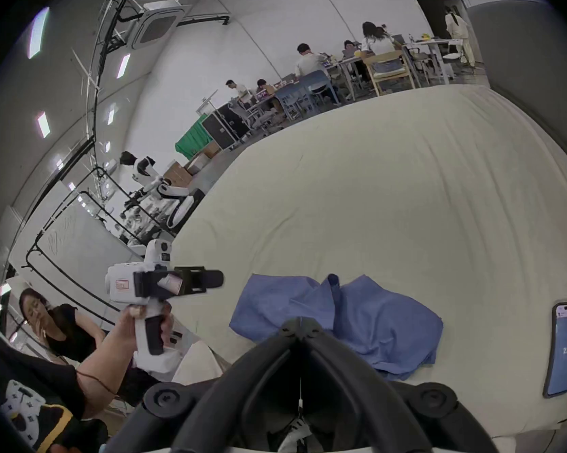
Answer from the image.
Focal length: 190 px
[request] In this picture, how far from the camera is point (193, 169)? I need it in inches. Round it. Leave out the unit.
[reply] 278
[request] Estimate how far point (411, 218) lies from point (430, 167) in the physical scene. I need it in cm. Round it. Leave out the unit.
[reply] 18
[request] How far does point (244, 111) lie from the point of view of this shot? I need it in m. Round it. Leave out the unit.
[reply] 3.56
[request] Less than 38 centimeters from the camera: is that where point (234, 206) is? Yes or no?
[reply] no
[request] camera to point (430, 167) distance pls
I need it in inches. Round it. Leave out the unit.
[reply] 15
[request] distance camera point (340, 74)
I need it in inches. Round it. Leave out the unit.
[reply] 105
